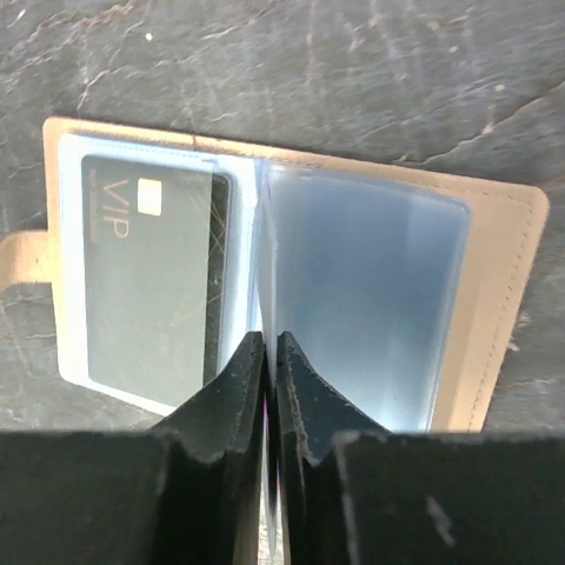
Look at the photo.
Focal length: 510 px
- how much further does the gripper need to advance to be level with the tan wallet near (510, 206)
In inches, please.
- approximately 0.8 in
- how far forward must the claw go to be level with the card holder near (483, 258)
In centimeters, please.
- approximately 1.3 cm
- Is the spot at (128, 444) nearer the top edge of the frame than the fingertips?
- no
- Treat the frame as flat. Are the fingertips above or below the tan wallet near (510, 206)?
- below
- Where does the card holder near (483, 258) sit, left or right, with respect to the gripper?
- right
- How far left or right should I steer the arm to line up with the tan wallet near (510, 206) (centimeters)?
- right by 6.4 cm
